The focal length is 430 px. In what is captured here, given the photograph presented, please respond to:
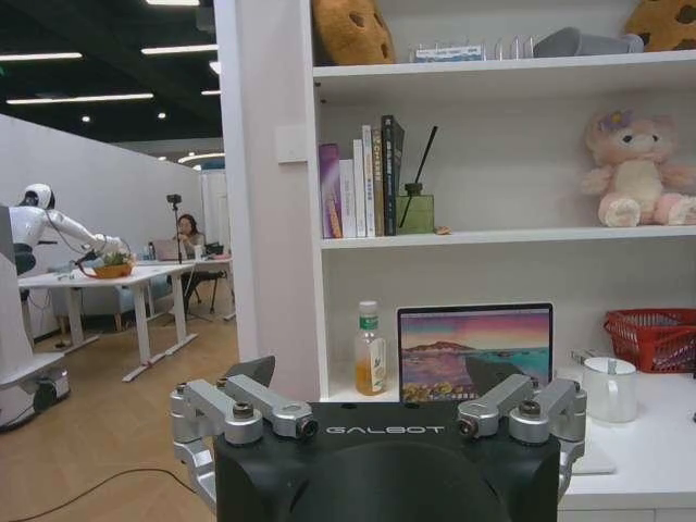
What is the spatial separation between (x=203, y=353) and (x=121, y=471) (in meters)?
1.70

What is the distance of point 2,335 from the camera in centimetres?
240.2

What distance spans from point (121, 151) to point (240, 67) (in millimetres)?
5085

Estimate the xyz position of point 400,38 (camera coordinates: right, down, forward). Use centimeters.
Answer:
(12.7, -57.2, 106.3)

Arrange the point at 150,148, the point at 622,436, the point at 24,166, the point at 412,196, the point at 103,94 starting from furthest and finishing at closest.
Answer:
the point at 150,148
the point at 103,94
the point at 24,166
the point at 412,196
the point at 622,436

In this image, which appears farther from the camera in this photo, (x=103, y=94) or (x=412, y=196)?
(x=103, y=94)

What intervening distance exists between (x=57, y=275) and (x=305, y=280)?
10.848 feet

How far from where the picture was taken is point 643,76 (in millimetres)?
919

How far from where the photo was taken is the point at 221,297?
6158 millimetres

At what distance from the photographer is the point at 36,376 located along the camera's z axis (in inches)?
103.00

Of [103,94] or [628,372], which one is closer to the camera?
[628,372]

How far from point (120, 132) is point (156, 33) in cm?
152.9

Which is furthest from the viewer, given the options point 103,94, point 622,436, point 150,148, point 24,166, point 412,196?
point 150,148

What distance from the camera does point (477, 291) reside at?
1140mm

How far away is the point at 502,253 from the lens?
1.12m

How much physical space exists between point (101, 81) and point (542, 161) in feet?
20.25

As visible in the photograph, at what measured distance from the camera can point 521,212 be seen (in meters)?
1.11

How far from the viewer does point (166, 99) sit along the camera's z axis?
5960 millimetres

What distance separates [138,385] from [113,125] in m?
4.81

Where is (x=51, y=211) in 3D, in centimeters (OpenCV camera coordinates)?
(-200.7, -37.6, 285.2)

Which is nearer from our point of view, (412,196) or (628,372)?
(628,372)

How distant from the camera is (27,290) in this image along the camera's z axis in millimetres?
3335

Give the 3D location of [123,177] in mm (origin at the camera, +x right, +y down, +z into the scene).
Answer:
(-2870, -1135, 5383)
